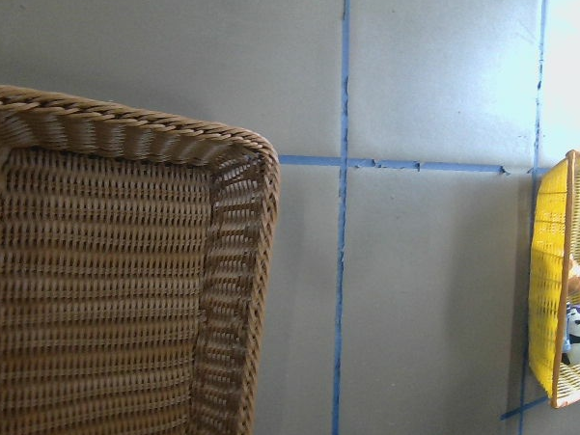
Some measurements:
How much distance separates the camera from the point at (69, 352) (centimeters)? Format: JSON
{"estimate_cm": 40.0}

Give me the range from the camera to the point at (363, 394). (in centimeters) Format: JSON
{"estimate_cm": 59.4}

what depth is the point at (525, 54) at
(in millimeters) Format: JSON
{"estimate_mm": 722}

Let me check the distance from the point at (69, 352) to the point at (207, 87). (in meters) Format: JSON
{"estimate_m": 0.305}

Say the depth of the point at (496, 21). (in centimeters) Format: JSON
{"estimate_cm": 67.9}

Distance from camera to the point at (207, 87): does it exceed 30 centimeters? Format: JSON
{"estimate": true}

